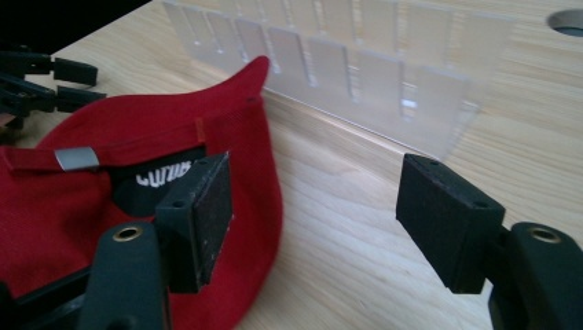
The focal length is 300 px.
What's the depth of the small metal buckle near <76, 160> in this frame in inches? -> 7.6
What's the depth to point <359, 158> in inches? -> 8.5
distance from camera to the red cloth near <83, 227> in inches? -> 7.5
what depth is point <380, 274> at
Give it in inches. -> 6.5
Depth reading at point <15, 90> in inches? -> 9.8
